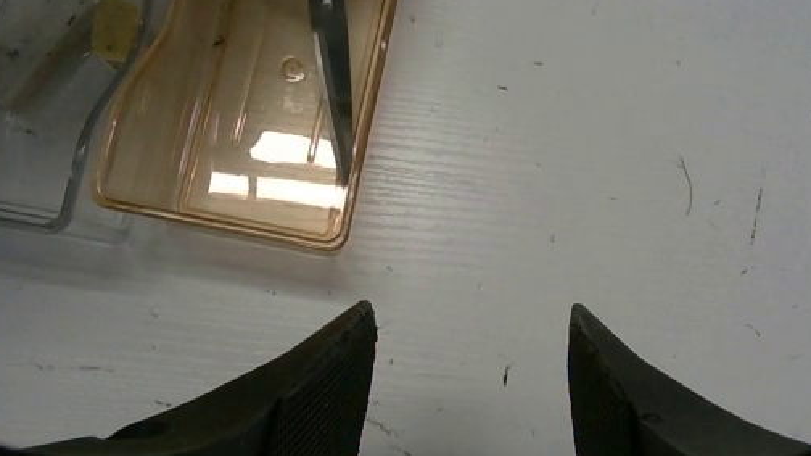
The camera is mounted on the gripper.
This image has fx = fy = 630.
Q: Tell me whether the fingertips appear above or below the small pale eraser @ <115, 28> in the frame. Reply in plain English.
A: The fingertips appear below the small pale eraser @ <115, 28> in the frame.
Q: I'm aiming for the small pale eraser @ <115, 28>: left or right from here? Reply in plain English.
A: Aligning the TCP with the small pale eraser @ <115, 28> requires a shift to the left.
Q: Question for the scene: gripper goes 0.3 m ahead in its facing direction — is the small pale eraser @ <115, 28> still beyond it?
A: No
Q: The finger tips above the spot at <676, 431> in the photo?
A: Yes.
